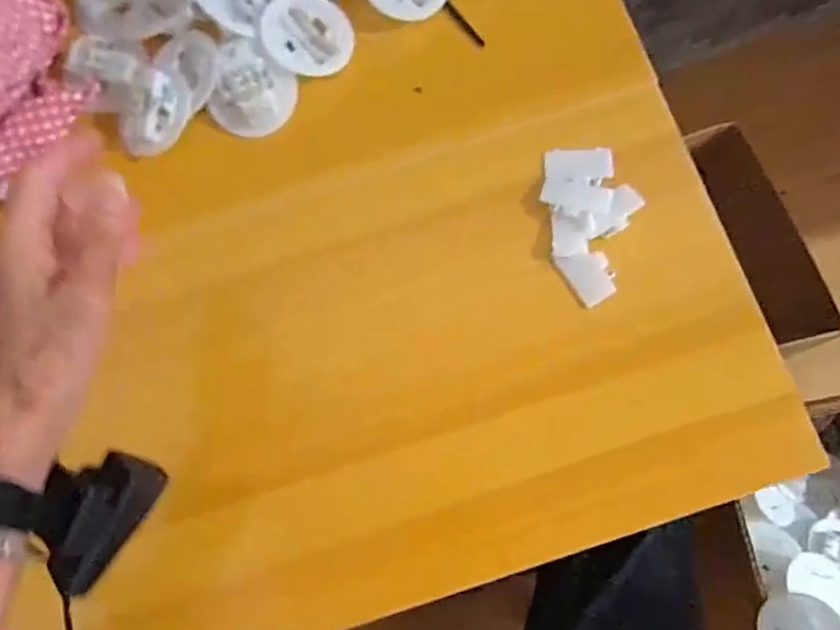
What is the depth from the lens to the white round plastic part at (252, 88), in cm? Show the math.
Edge pixels: (249, 39), (249, 138)
Real size across the line of sight ~ 7.2 cm
Apparent size = 138 - 39 = 99 px
Focal length ~ 590 px
Depth = focal length * real size / apparent size = 590 * 7.2 / 99 = 42.9 cm
